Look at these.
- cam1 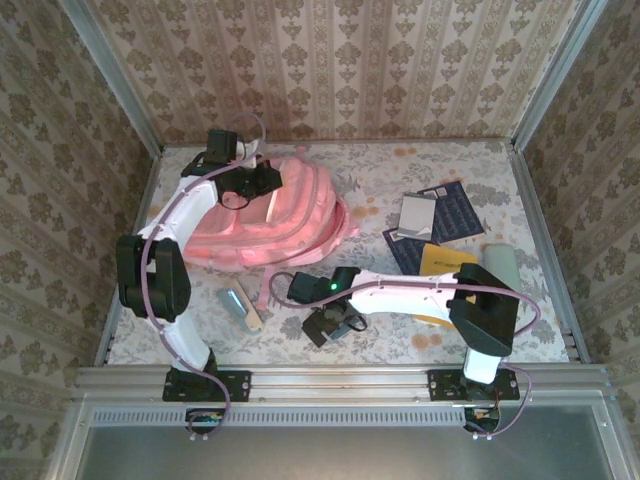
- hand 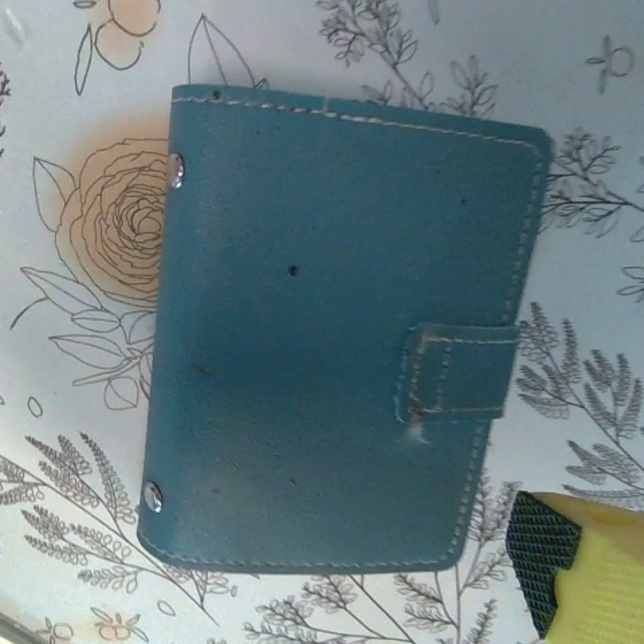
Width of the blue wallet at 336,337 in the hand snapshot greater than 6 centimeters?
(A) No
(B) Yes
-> B
